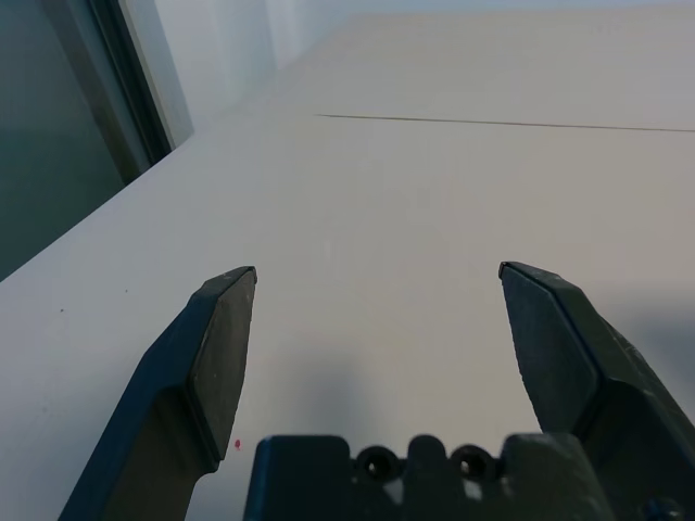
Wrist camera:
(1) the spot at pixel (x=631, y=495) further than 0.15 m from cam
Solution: No.
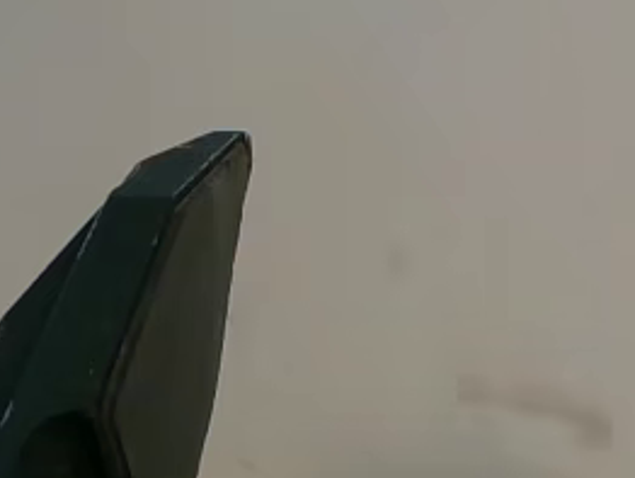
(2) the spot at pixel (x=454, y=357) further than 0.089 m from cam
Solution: Yes.
